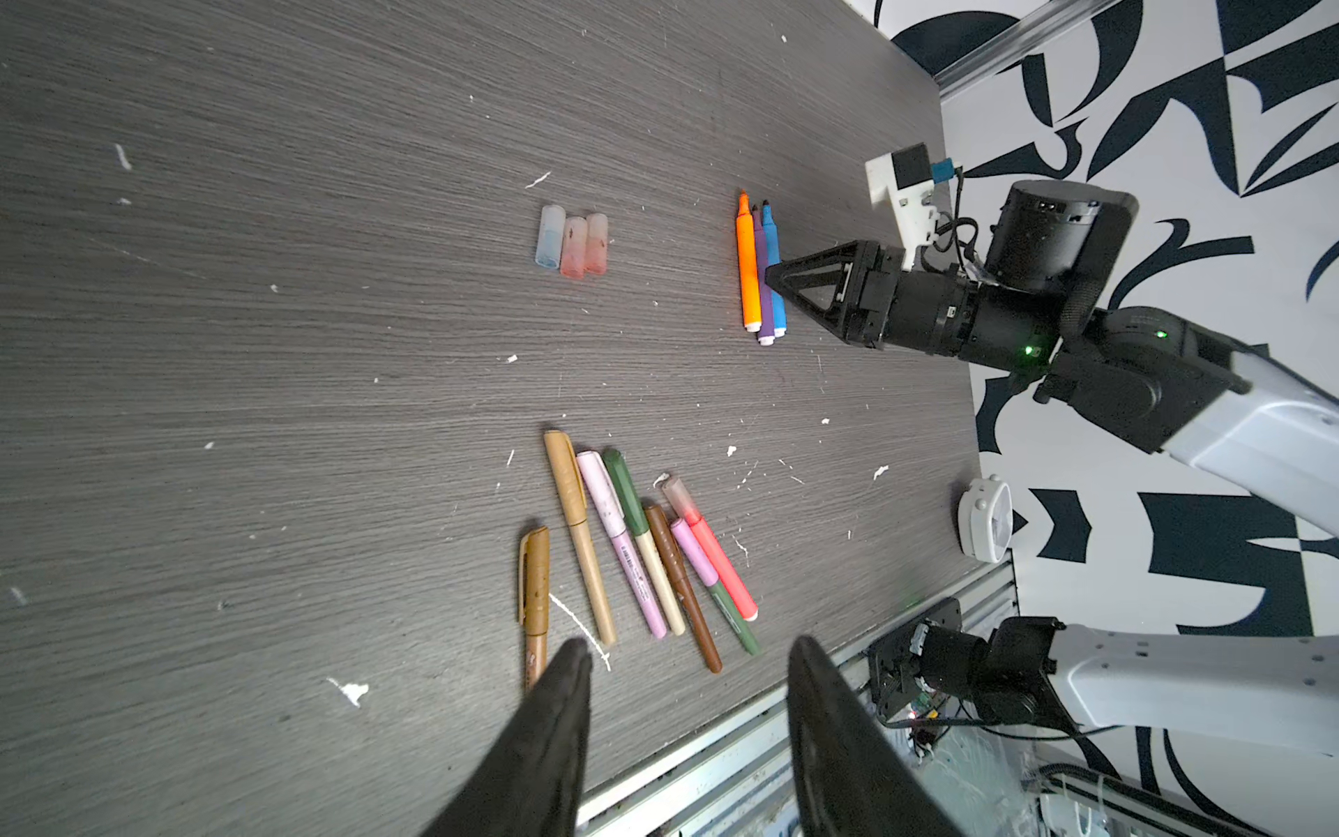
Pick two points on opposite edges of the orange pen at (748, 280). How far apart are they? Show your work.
Real size ≈ 12.1 cm
Opposite edges: (742, 192), (753, 331)
Size in the image = sqrt((753 - 742)^2 + (331 - 192)^2) = 139 px
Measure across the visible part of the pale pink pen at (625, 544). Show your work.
Real size ≈ 13.8 cm
Opposite edges: (584, 451), (665, 635)
Size in the image = sqrt((665 - 584)^2 + (635 - 451)^2) = 201 px
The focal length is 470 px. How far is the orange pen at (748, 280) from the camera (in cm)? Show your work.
Depth = focal length * real size / size in the image = 470 * 12.1 / 139 = 40.9 cm
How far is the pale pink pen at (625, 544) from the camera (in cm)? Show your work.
Depth = focal length * real size / size in the image = 470 * 13.8 / 201 = 32.3 cm
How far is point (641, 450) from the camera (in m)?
0.347
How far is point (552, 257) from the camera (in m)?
0.307
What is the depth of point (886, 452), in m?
0.555
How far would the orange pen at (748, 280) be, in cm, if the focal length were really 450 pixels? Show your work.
Depth = focal length * real size / size in the image = 450 * 12.1 / 139 = 39.2 cm
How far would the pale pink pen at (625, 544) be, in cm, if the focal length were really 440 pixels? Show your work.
Depth = focal length * real size / size in the image = 440 * 13.8 / 201 = 30.2 cm
